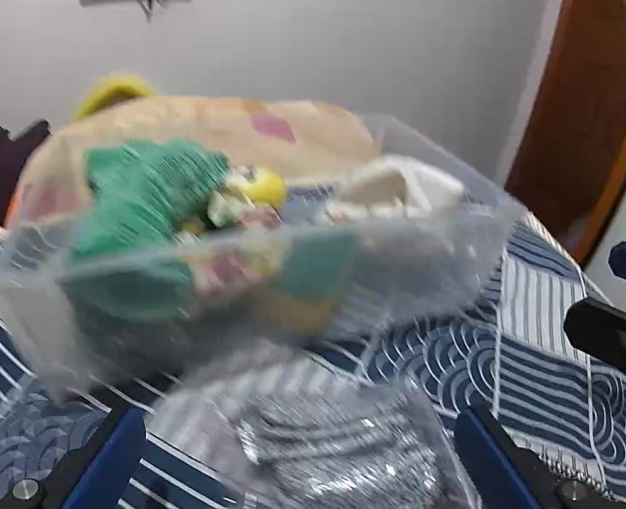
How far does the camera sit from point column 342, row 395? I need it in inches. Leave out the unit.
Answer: 5.7
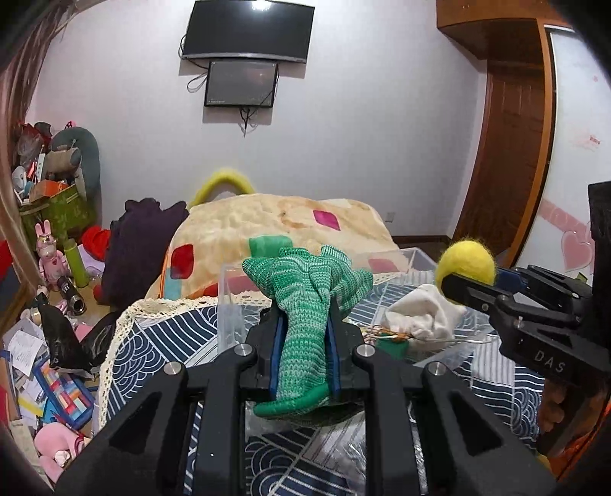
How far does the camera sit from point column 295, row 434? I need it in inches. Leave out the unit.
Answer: 6.0
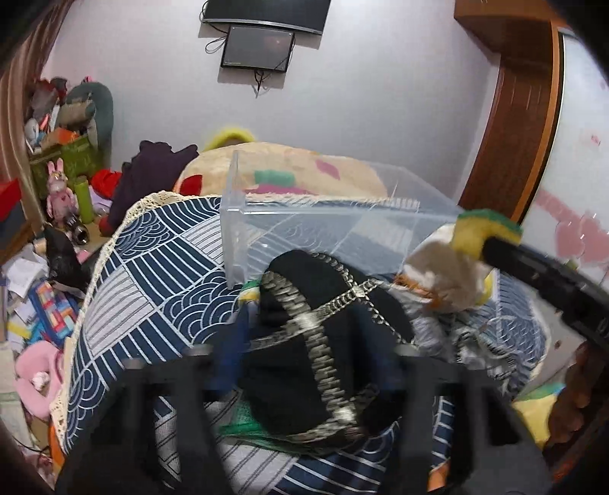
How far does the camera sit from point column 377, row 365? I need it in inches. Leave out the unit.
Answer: 2.8
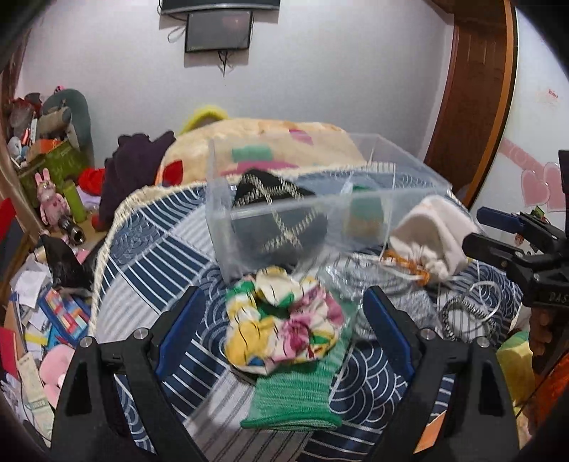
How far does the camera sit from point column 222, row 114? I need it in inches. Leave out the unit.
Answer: 49.9
